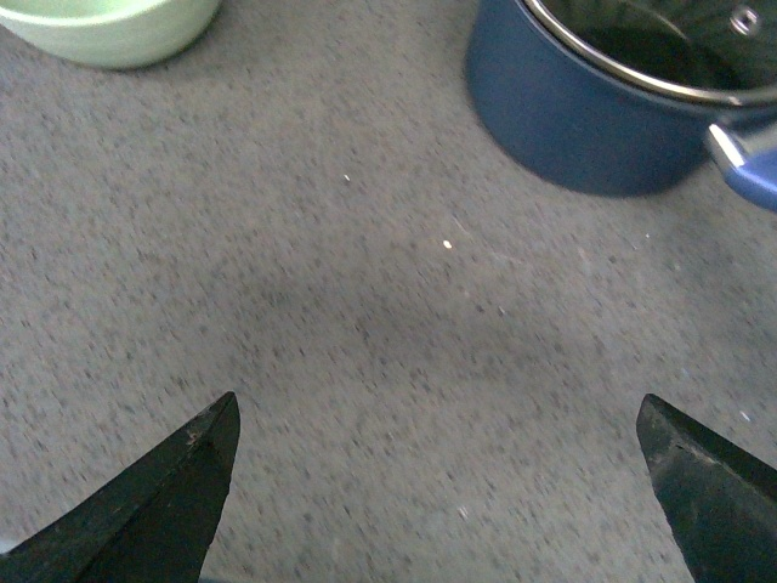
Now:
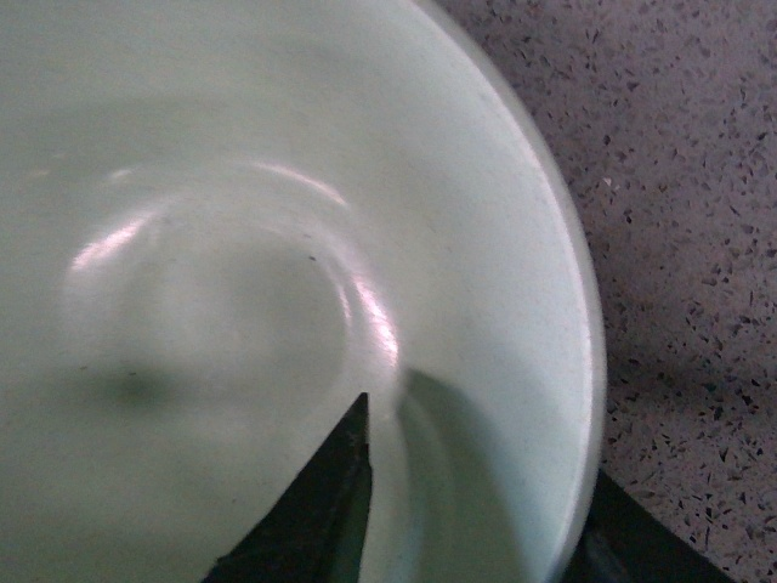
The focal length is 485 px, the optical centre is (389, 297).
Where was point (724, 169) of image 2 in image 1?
out of view
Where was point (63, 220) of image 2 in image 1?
out of view
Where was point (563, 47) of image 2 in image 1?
out of view
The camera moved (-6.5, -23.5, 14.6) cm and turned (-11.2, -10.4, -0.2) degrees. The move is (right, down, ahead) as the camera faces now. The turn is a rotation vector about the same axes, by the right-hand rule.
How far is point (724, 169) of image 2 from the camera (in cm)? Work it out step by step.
Same point in image 1: out of view, so can't triangulate
Estimated depth ≈ 11.8 cm
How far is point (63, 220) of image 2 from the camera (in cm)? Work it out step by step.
Same point in image 1: out of view, so can't triangulate
Estimated depth ≈ 11.1 cm
